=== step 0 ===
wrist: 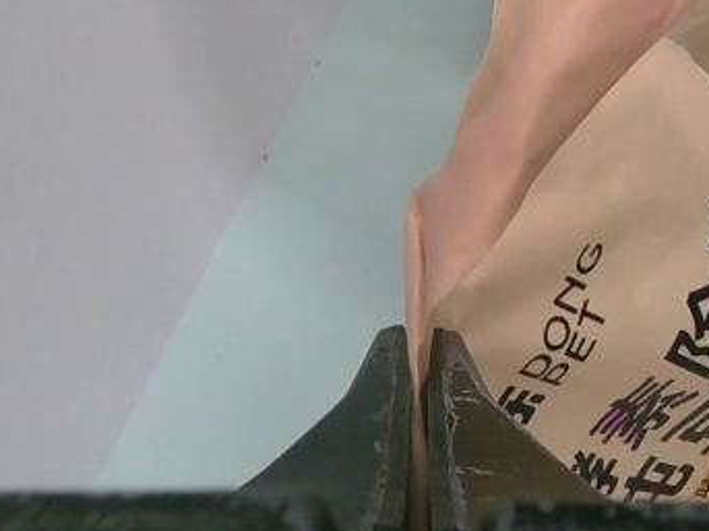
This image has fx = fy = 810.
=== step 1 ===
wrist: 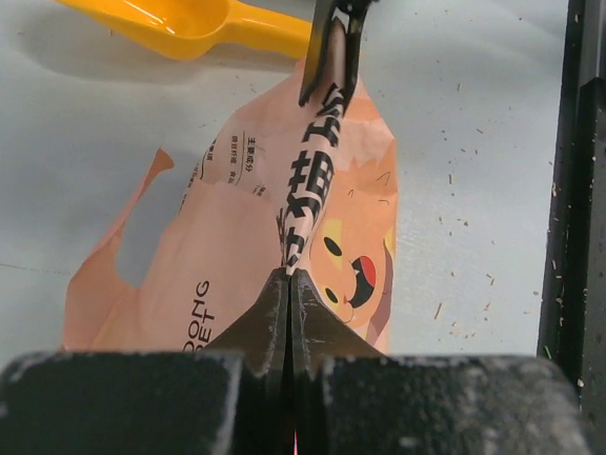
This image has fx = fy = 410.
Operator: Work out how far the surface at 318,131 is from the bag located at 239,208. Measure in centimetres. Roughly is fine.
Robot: 6 centimeters
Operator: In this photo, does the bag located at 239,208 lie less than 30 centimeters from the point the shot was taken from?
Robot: yes
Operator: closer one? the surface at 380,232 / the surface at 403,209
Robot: the surface at 380,232
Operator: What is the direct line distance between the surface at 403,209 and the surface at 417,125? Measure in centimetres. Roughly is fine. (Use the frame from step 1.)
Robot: 8 centimeters
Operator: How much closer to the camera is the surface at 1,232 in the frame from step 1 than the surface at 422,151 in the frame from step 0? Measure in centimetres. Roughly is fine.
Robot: 31 centimeters
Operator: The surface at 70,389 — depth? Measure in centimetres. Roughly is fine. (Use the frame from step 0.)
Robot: 69 centimeters
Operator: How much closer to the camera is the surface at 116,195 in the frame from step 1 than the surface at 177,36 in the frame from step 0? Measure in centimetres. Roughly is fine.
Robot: 34 centimeters
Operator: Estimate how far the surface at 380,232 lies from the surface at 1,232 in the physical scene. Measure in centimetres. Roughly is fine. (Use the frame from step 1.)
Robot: 23 centimeters
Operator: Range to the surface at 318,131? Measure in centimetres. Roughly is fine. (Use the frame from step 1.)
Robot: 15 centimeters
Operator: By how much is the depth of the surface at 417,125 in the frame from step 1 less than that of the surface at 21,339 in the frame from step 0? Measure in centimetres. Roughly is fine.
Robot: 29 centimeters
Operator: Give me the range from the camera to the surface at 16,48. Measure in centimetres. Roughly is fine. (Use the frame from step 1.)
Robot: 28 centimeters
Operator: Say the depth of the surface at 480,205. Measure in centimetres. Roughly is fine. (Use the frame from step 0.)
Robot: 15 centimeters
